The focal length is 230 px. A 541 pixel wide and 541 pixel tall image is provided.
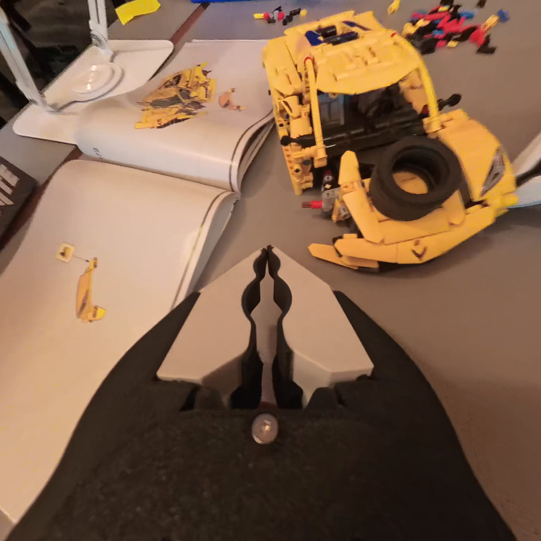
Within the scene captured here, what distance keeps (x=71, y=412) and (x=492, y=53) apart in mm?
503

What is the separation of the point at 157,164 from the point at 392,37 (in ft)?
0.712

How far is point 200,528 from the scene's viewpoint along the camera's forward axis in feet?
0.123

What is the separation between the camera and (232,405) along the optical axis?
14.7 cm

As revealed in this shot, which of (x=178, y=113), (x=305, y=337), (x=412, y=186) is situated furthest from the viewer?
(x=178, y=113)

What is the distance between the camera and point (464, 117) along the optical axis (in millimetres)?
156

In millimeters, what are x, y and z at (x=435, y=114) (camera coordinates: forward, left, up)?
(155, -113, 107)

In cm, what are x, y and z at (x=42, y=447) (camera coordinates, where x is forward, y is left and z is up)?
(15.2, 15.3, -11.9)

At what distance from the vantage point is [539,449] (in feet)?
0.390

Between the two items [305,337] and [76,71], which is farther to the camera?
[76,71]

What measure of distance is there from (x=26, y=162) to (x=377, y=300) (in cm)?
43.6

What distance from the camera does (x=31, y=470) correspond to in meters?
0.148

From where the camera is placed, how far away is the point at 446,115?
6.27 inches

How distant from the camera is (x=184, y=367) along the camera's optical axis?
0.217 feet

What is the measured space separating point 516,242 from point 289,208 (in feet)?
0.549

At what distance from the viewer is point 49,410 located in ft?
0.530

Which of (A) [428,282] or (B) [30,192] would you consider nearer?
(A) [428,282]

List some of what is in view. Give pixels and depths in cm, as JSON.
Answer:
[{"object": "yellow lego car", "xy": [377, 126], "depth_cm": 16.7}, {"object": "loose black tyre", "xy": [415, 181], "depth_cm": 14.4}, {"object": "open instruction book", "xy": [122, 222], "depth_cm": 20.4}]
